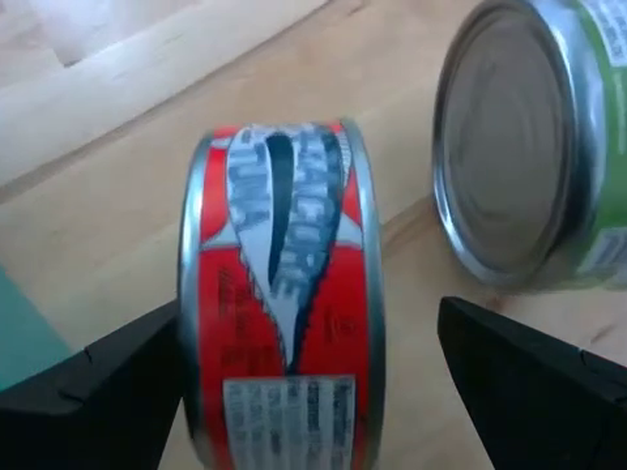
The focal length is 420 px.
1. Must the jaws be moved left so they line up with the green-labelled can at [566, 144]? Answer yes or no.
no
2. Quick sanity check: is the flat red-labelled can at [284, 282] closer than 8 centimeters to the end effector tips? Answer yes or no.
yes
